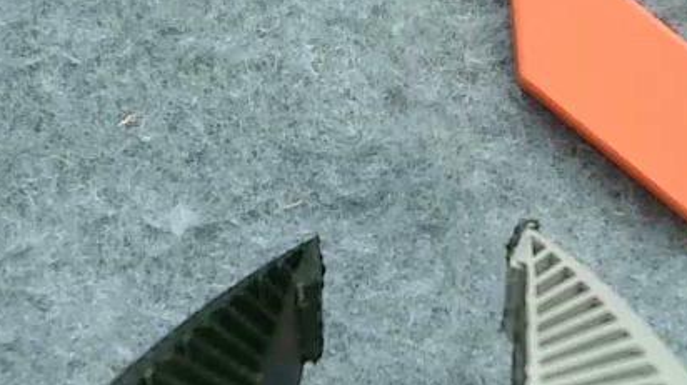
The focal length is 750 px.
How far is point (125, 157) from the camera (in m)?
0.163
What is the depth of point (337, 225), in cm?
15.6
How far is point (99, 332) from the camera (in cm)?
16.3
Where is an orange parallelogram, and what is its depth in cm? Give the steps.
Pixel: (599, 59)
Edge pixels: (571, 124), (657, 18)
Apparent size = sqrt((657 - 571)**2 + (124 - 18)**2) = 136 px
Actual size ~ 2.6 cm
Depth = focal length * actual size / apparent size = 750 * 2.6 / 136 = 14.3 cm
